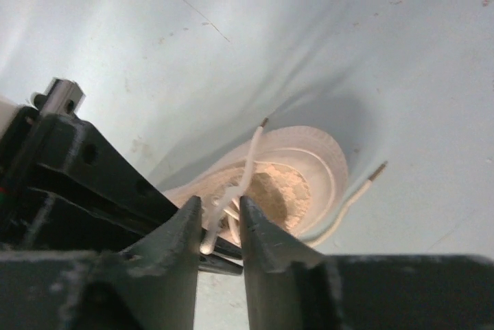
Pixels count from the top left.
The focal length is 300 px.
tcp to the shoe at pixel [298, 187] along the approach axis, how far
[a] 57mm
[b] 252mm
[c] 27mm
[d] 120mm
[a] 57mm
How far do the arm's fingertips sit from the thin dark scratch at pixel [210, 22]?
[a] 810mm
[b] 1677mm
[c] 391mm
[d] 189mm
[d] 189mm
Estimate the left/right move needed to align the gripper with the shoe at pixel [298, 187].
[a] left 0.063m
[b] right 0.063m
[b] right 0.063m
